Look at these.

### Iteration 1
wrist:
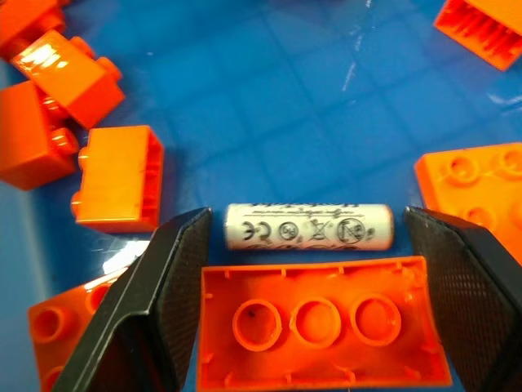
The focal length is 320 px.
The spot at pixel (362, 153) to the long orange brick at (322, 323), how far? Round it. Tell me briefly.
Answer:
Approximately 6 cm.
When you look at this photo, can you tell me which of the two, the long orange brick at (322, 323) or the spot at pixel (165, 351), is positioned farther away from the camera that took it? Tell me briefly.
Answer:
The long orange brick at (322, 323), it's more distant.
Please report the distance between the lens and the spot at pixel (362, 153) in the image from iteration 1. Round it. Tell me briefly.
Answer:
Approximately 12 cm.
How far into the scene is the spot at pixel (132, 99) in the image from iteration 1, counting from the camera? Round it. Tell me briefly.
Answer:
Its depth is about 13 cm.

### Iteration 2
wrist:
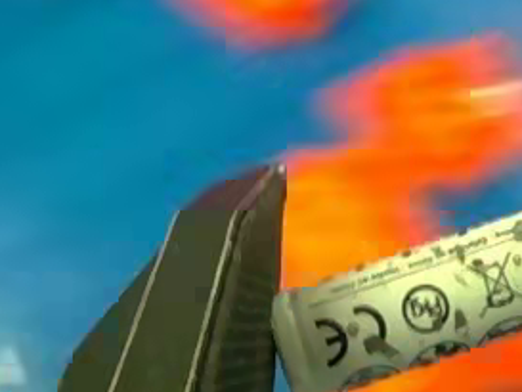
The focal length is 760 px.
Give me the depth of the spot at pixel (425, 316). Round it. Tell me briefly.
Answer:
About 9 cm from the camera.
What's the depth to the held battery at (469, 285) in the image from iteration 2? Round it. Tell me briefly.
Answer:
Close to 9 cm.
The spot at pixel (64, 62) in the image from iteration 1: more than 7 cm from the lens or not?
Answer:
yes
